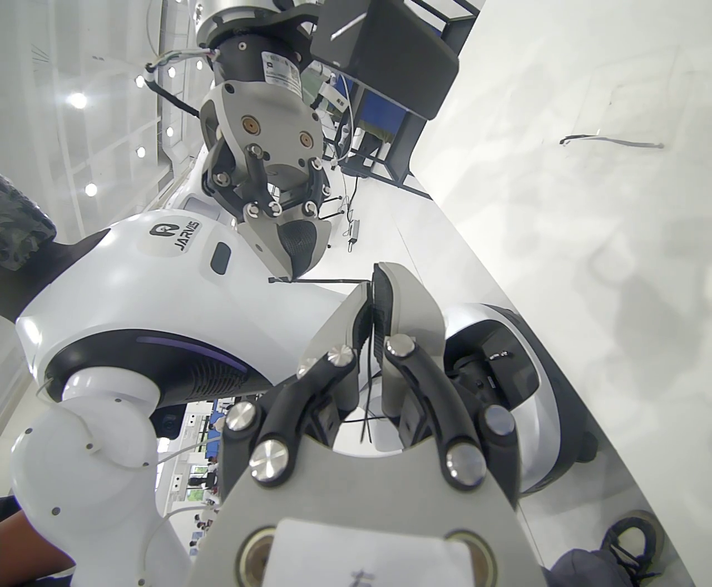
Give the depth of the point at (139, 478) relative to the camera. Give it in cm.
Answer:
22.0 cm
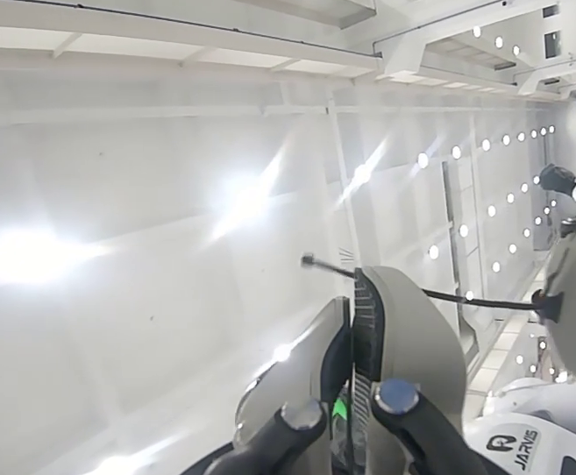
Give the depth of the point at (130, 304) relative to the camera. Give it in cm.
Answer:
385.4 cm
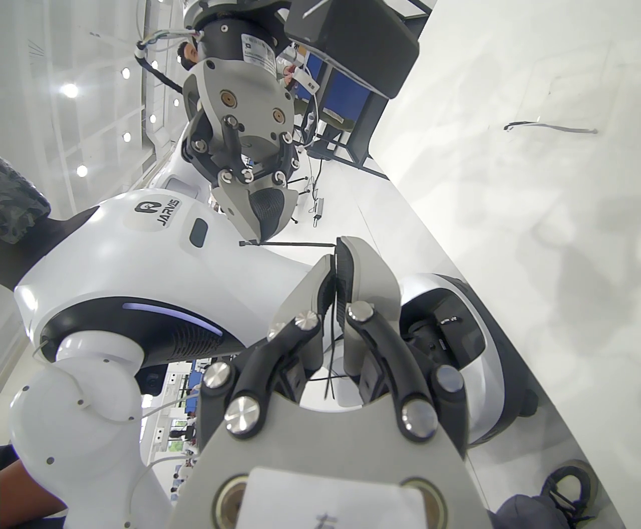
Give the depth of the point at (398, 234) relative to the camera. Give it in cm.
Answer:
153.1 cm
